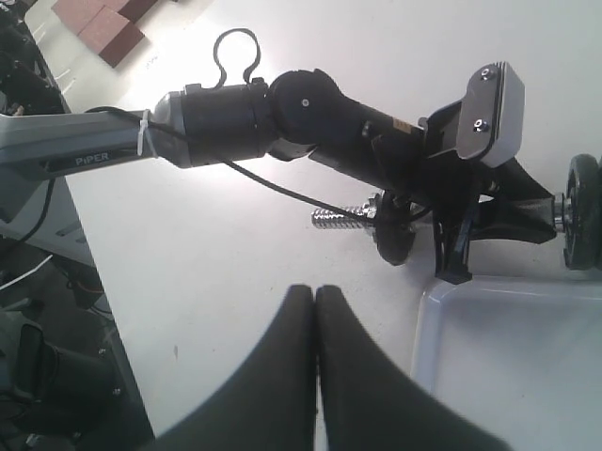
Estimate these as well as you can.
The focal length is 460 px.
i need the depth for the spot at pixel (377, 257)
49.0 cm.

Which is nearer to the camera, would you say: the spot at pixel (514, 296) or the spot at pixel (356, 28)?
The spot at pixel (514, 296).

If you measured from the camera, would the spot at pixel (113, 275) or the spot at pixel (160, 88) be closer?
The spot at pixel (113, 275).

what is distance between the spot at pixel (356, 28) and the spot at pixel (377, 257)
39.4 cm.

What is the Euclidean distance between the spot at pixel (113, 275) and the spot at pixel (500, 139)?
60.8 cm.

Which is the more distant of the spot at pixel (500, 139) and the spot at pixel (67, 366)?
The spot at pixel (67, 366).

